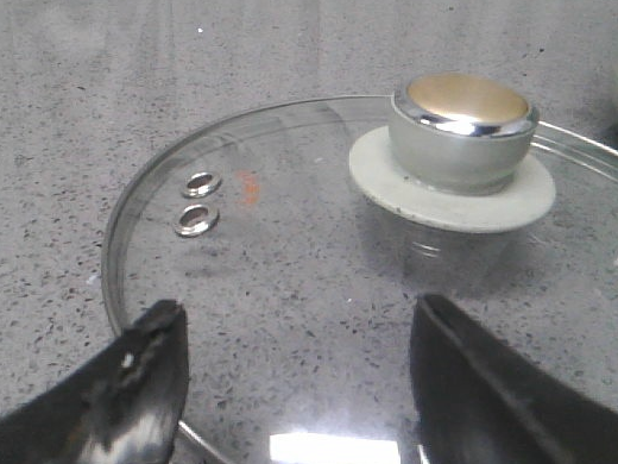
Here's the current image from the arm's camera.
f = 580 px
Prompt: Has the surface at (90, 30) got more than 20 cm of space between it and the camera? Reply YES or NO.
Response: YES.

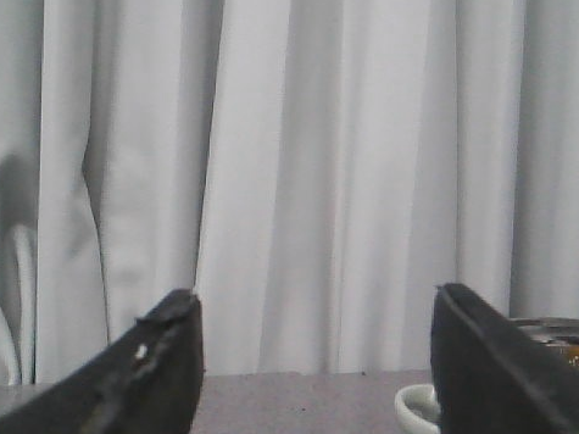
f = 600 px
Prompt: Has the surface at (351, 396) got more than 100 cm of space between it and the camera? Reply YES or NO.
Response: NO.

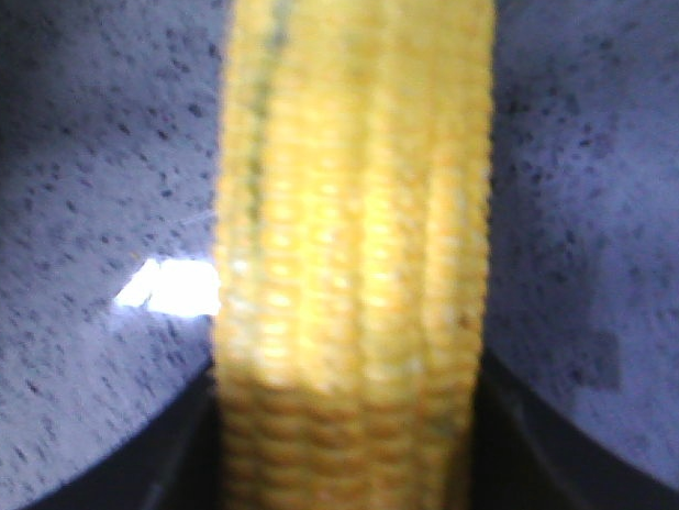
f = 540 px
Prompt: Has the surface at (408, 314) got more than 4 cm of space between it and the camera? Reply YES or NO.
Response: YES.

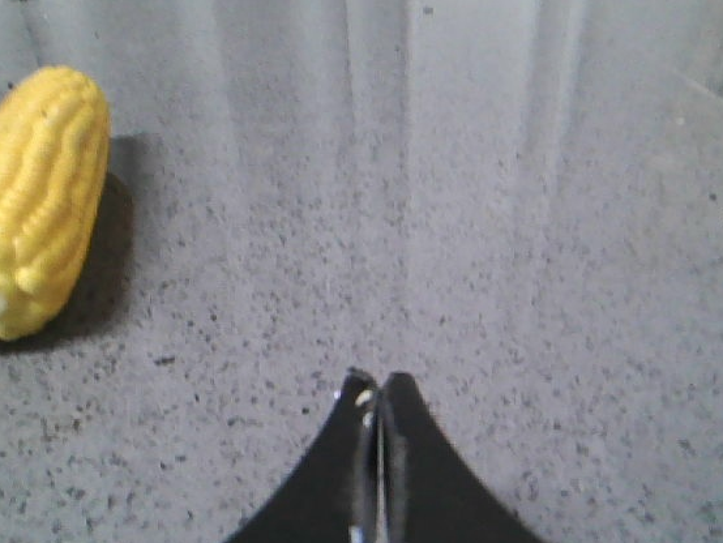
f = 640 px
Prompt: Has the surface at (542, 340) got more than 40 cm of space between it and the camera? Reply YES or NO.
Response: NO.

